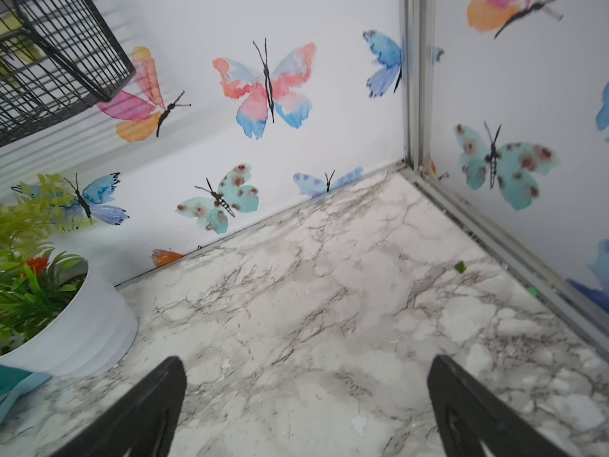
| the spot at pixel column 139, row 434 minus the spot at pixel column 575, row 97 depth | -16.1 centimeters |
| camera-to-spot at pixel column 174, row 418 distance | 8.9 centimeters |
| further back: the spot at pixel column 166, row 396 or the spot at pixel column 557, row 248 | The spot at pixel column 557, row 248 |
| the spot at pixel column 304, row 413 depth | 25.2 centimeters |
